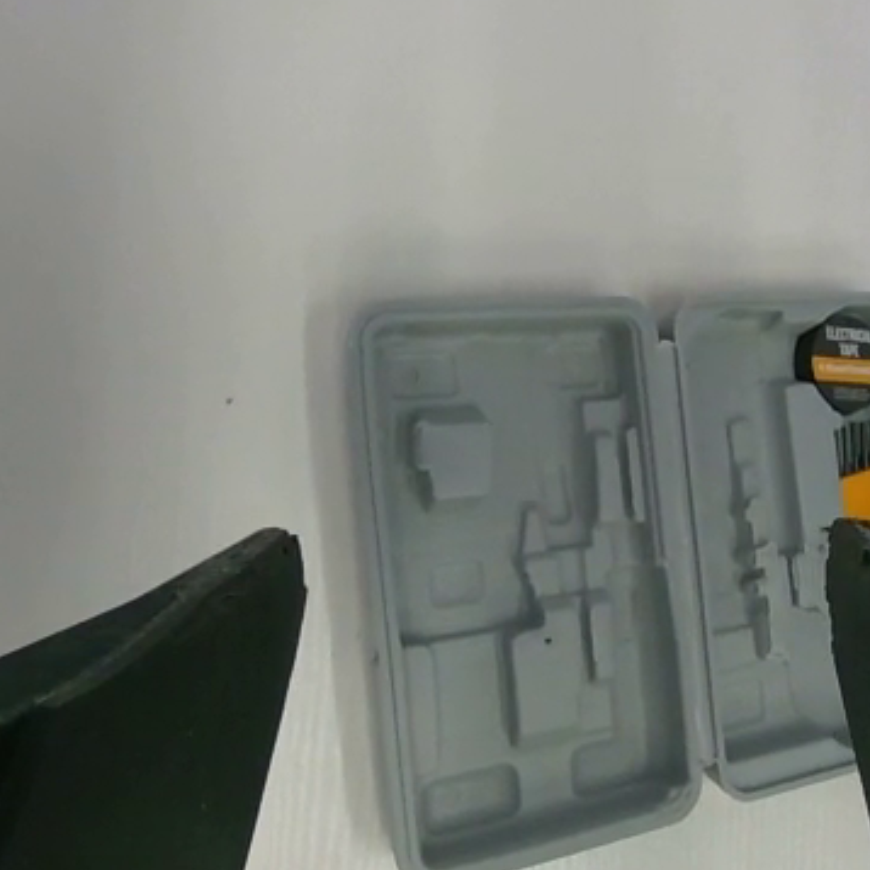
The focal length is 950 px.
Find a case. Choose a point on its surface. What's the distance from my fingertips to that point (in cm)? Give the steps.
Where the fingertips would meet: at (560, 552), depth ~ 14.9 cm
Case: at (603, 506), depth ~ 36.7 cm
Ahead = object depth - fingertip depth = 36.7 - 14.9 = 21.8 cm
Right of the fingertips ~ 1.8 cm
Down from the fingertips ~ 1.1 cm
Distance = sqrt(ahead**2 + right**2 + down**2) = sqrt(21.8**2 + 1.8**2 + 1.1**2) = 21.9 cm
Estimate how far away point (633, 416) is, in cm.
37.6
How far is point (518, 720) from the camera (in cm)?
34.6
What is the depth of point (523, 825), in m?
0.344
